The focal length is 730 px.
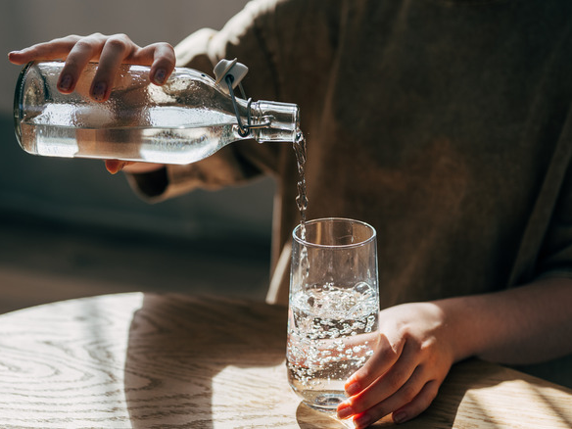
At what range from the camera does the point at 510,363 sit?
91 cm

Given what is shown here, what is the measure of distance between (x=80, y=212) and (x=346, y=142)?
2021 millimetres

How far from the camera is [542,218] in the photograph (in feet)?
3.26

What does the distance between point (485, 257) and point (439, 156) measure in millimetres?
157

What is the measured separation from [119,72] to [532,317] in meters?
0.56

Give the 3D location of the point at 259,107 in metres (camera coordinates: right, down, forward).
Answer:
(-0.03, -0.11, 0.78)

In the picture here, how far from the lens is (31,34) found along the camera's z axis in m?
2.73

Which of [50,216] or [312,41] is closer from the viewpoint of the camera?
[312,41]

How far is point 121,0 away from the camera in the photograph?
8.38 ft

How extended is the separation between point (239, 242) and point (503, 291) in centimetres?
181

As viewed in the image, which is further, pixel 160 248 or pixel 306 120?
pixel 160 248

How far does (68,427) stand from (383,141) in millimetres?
601

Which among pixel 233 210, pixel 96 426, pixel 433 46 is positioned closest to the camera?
pixel 96 426

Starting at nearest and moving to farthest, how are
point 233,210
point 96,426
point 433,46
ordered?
point 96,426, point 433,46, point 233,210

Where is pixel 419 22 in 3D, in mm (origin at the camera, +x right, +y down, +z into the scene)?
(190, -273, 1048)

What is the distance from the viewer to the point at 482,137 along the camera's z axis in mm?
1026

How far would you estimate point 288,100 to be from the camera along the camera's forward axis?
116cm

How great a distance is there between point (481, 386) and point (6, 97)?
255 cm

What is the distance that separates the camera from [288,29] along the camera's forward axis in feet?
3.65

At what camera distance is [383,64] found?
1.07m

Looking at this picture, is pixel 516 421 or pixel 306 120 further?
pixel 306 120

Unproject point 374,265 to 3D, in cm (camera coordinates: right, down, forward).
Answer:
(8, 5, 70)

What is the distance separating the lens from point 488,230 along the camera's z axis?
3.41ft
